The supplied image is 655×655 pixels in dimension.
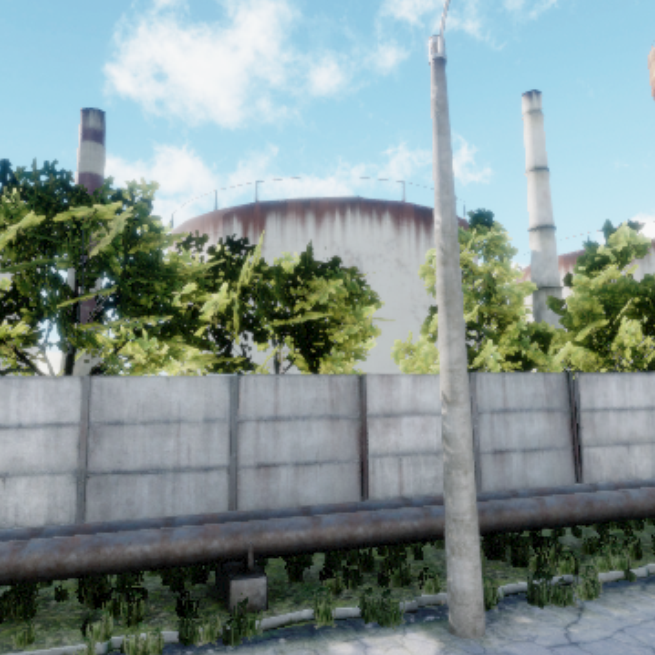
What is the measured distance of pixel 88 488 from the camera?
11299mm

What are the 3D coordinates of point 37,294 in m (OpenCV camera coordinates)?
(-6.64, -0.76, 13.28)

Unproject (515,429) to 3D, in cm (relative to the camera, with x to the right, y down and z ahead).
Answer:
(461, 250, 1452)

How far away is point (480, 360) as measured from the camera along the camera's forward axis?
50.9 ft

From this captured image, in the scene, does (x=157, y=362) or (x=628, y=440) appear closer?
(x=157, y=362)

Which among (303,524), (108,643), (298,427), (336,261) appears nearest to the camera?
(108,643)

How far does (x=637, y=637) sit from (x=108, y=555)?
7407 millimetres

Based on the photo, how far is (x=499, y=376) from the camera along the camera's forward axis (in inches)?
573

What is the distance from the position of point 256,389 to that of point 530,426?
6.99m

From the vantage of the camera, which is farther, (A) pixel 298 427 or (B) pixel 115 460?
(A) pixel 298 427

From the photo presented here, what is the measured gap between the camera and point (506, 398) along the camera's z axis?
47.7ft

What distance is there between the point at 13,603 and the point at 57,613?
1.10m

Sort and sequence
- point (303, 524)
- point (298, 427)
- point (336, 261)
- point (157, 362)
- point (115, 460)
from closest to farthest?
point (303, 524)
point (115, 460)
point (298, 427)
point (157, 362)
point (336, 261)

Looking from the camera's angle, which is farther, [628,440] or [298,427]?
[628,440]

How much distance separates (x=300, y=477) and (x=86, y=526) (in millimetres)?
4517

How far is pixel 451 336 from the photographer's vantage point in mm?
8599

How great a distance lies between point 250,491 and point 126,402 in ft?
10.3

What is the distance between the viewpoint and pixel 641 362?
19.3 metres

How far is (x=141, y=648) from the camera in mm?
7627

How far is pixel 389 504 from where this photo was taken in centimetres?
1115

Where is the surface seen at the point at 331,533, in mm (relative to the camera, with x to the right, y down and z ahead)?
(55, 3352, 9668)

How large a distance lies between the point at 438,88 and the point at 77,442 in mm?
9221

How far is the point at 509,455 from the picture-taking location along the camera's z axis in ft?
47.2
